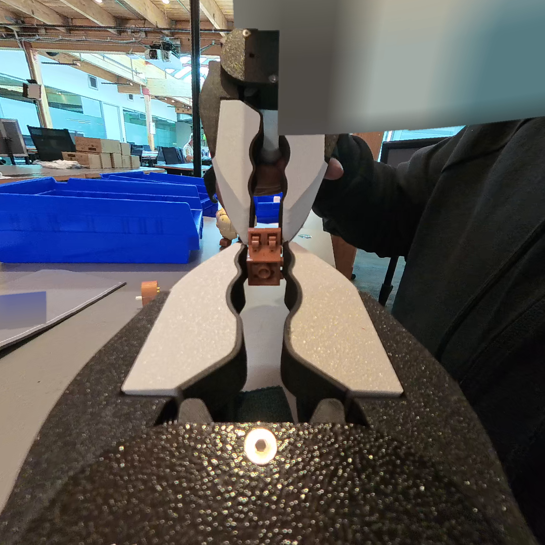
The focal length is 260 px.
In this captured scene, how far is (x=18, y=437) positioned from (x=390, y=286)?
1041 millimetres

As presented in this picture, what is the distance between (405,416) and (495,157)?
28.0 cm

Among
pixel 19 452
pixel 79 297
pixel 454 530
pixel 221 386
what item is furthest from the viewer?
pixel 79 297

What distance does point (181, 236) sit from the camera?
400mm

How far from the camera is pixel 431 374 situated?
6.8 cm

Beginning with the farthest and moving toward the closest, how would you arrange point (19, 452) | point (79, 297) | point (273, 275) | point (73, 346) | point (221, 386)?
1. point (79, 297)
2. point (73, 346)
3. point (19, 452)
4. point (273, 275)
5. point (221, 386)

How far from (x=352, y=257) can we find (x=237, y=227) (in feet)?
5.498

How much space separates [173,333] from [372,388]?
5.5cm

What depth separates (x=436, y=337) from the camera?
0.231m

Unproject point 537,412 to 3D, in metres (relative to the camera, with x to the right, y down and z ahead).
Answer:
(0.144, 0.076, 0.149)

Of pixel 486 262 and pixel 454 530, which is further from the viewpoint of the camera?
pixel 486 262

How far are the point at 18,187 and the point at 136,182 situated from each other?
185 mm

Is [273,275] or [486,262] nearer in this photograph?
[273,275]

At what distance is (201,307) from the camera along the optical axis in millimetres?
86

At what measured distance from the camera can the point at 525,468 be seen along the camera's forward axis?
0.143 metres

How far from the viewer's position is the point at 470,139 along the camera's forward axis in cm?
26.0

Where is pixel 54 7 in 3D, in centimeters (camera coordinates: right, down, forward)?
(-409.5, -495.0, 468.4)

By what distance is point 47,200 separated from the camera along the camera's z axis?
337 millimetres

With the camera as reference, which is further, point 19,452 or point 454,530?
point 19,452

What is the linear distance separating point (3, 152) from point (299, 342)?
337.3 centimetres

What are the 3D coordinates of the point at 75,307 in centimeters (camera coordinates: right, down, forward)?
(-22.1, 3.9, 28.6)

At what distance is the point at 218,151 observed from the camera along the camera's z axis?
15.6cm

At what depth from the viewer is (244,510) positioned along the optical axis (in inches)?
1.66
